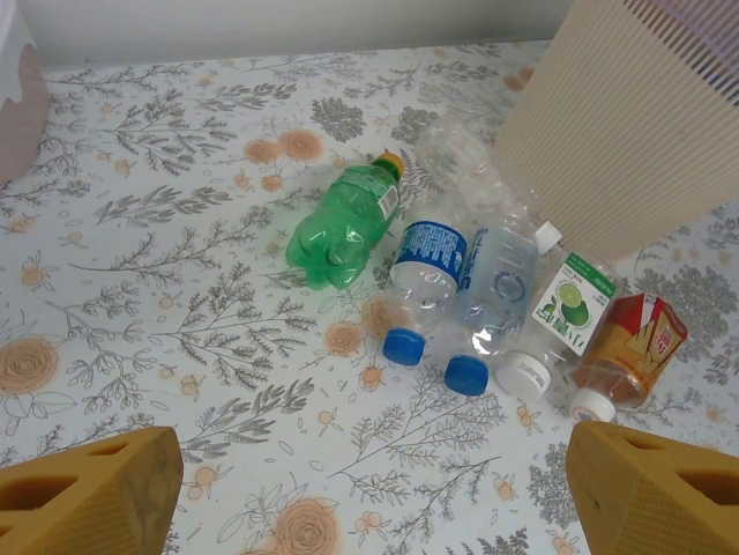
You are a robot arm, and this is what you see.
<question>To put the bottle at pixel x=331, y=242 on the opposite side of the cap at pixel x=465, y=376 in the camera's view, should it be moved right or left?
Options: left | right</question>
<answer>right</answer>
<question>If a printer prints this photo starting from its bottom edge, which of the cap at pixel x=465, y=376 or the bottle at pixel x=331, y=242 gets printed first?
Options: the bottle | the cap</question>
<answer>the cap</answer>
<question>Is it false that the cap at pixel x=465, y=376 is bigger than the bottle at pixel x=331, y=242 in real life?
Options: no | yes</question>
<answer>yes</answer>
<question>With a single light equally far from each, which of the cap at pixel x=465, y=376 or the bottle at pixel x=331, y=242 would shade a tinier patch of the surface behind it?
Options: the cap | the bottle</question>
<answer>the cap</answer>
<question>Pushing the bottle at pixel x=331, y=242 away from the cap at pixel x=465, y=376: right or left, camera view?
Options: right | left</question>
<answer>left</answer>
